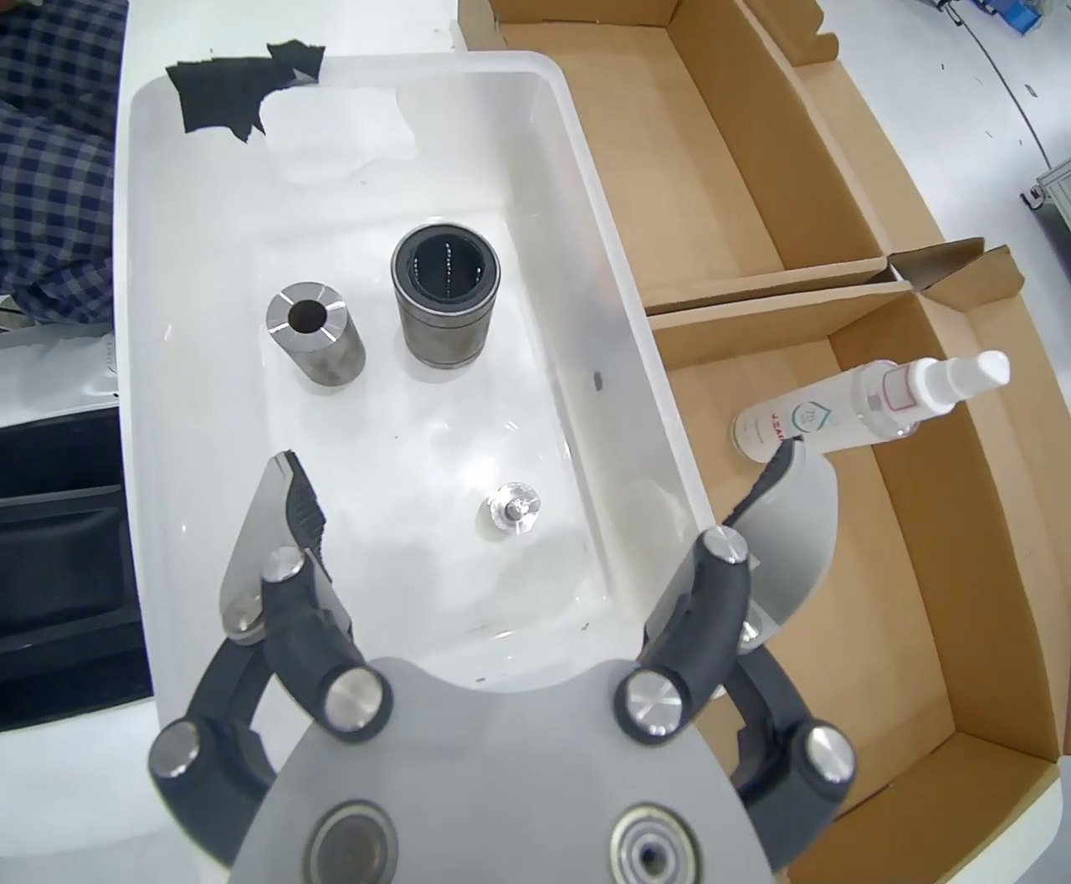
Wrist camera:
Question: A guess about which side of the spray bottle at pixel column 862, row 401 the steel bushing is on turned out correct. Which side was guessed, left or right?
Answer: Left

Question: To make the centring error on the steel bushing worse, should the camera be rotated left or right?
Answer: Right

